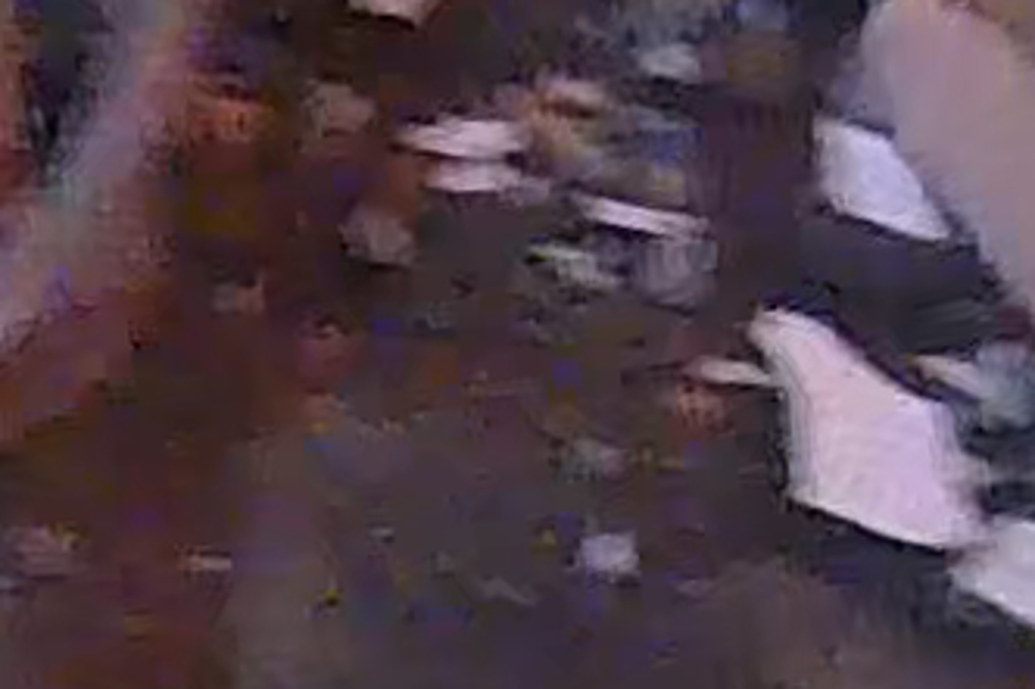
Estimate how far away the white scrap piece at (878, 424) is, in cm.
57.6
